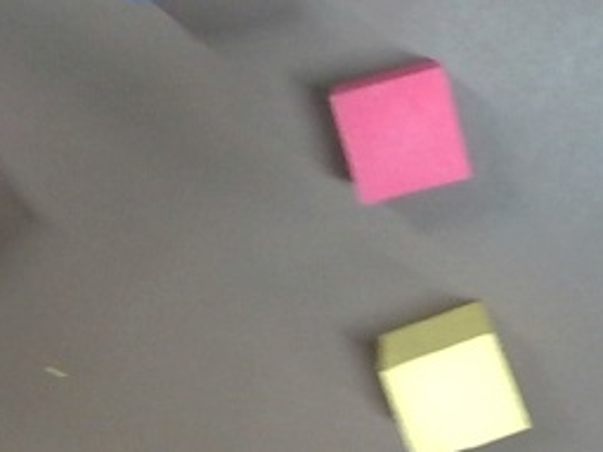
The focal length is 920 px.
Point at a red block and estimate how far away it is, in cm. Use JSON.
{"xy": [396, 117], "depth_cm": 46.8}
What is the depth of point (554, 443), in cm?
55.6
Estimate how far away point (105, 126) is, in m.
0.543
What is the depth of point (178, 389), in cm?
57.1
